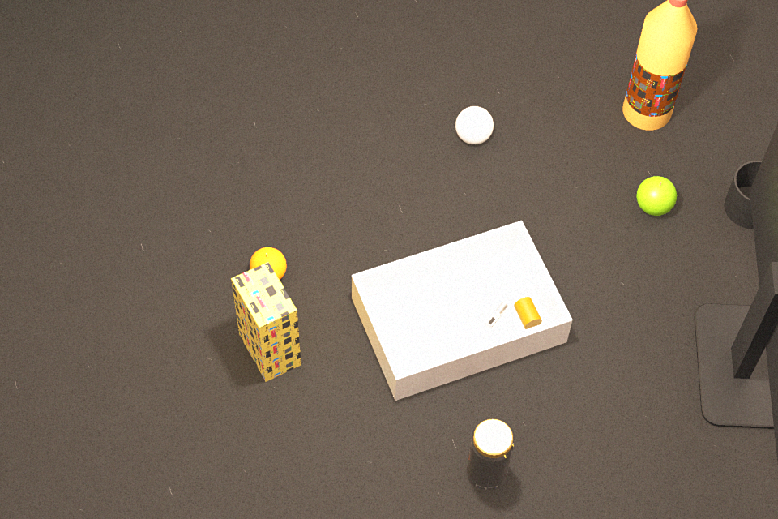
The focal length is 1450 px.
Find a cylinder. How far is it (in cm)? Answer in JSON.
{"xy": [527, 312], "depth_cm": 235.7}
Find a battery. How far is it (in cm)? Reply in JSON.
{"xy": [496, 315], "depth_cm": 237.3}
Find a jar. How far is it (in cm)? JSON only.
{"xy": [489, 454], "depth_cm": 212.1}
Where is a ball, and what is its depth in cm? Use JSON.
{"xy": [474, 125], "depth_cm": 251.8}
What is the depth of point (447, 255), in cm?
238.2
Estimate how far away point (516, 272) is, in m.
2.433
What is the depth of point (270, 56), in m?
2.666
